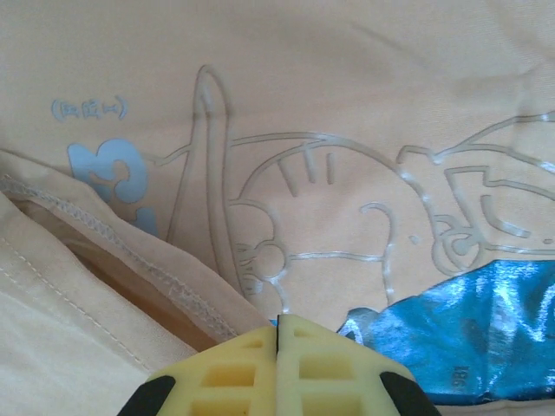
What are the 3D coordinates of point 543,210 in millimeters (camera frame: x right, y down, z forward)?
(99, 0, 124)

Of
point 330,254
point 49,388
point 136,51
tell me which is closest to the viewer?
point 136,51

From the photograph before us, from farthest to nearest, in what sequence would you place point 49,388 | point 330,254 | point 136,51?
point 49,388, point 330,254, point 136,51

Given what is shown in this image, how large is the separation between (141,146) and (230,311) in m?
0.068

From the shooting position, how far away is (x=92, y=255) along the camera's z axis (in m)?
0.132

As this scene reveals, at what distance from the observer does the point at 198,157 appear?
4.80 inches

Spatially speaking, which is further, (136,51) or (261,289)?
(261,289)

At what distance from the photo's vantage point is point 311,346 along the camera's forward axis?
72 millimetres

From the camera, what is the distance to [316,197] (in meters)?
0.126

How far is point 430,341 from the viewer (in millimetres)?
147

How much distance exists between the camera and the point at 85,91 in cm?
11.5

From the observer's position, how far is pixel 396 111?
0.374ft

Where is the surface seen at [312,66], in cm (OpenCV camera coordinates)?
(1.3, -4.6, 11.0)

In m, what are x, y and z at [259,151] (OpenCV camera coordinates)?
(-0.005, -0.020, 0.120)

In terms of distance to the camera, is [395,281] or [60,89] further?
[395,281]

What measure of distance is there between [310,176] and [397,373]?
0.074m

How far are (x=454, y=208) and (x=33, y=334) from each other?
0.184 meters

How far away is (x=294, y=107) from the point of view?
115 millimetres

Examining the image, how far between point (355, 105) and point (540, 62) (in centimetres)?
5.8

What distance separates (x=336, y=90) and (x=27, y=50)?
103 millimetres

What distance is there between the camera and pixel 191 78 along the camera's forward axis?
0.113 metres

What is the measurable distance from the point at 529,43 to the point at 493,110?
2.1 cm
